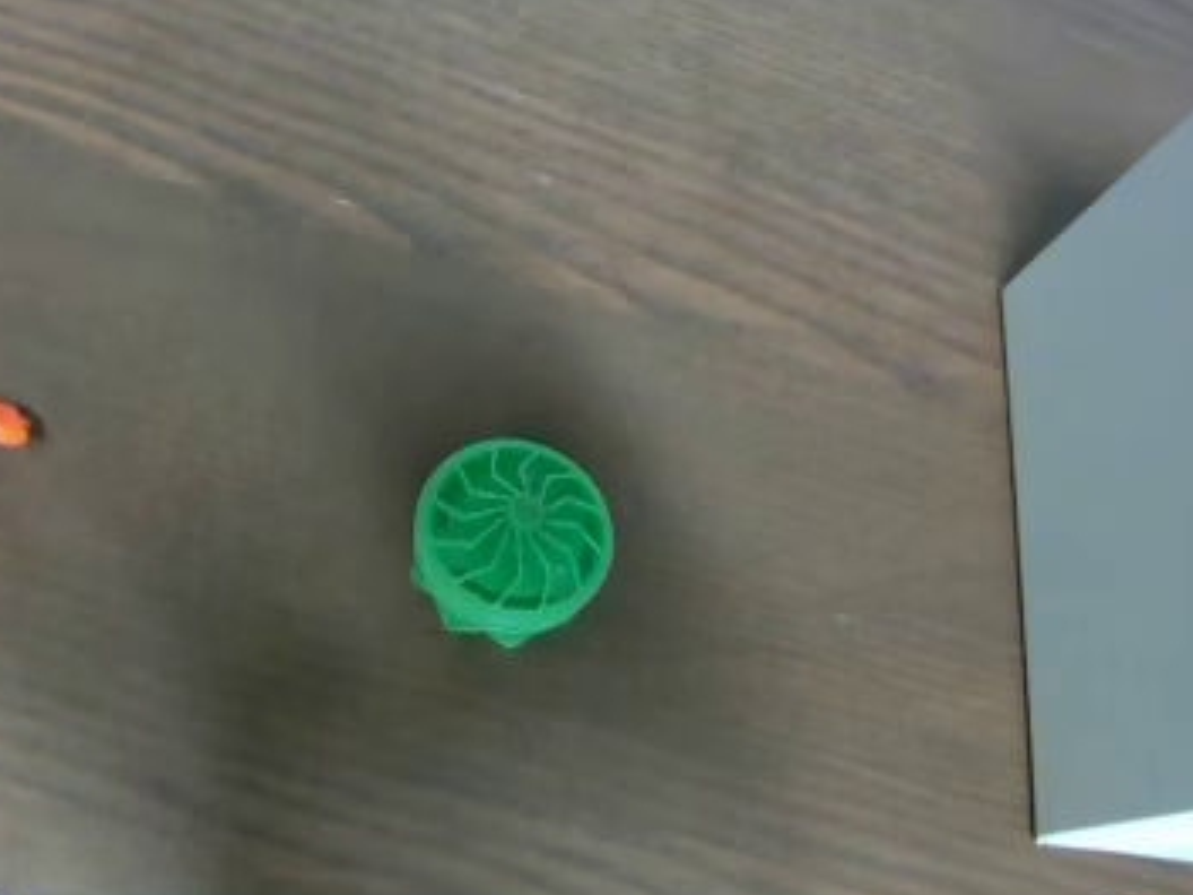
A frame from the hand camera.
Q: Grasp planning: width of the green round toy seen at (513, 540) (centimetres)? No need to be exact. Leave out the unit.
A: 5
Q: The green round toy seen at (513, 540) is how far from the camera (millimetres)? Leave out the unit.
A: 280
